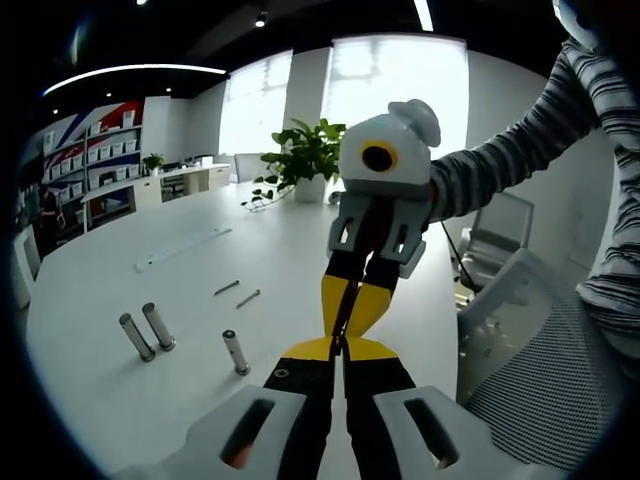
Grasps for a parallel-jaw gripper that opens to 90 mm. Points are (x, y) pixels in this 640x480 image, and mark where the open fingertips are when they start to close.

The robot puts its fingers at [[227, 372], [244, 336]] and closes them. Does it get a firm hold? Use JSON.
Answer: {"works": true}

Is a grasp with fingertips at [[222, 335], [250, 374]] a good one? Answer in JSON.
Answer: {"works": true}

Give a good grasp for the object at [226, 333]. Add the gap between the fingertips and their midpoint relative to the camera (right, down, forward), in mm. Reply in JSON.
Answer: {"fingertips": [[221, 349], [252, 357]], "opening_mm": 35, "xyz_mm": [-99, 111, 179]}

